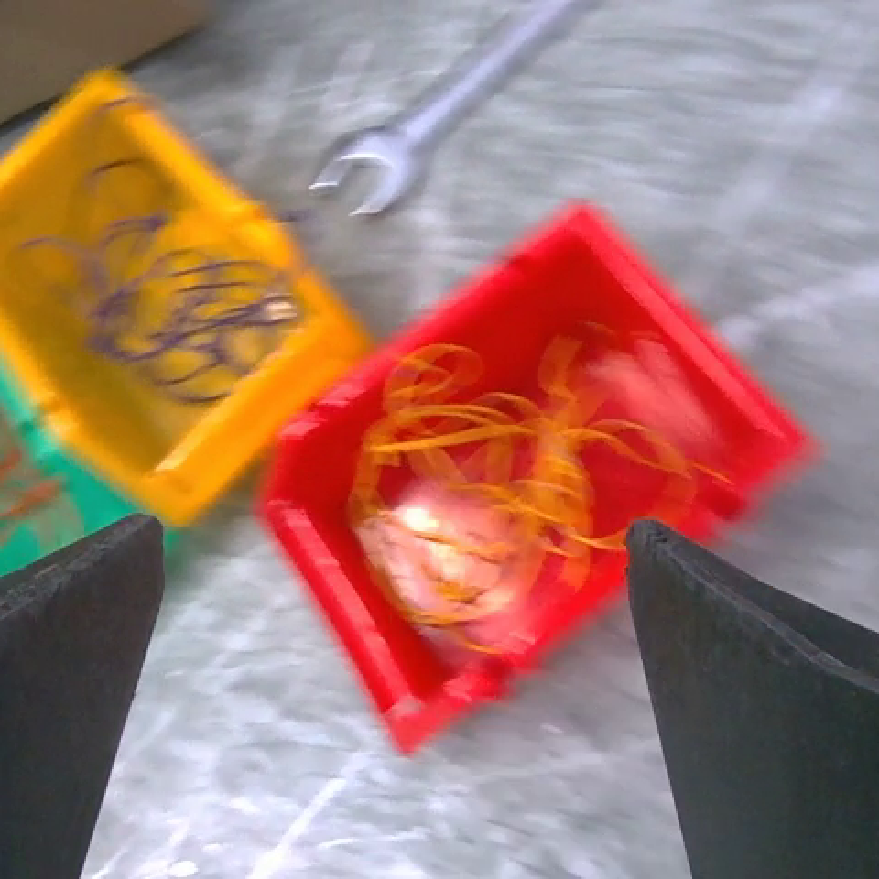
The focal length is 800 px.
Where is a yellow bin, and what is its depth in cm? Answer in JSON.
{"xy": [96, 233], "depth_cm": 40.2}
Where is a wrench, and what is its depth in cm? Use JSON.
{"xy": [392, 145], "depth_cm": 40.3}
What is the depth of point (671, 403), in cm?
32.6
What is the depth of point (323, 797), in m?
0.33
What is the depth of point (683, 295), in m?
0.35
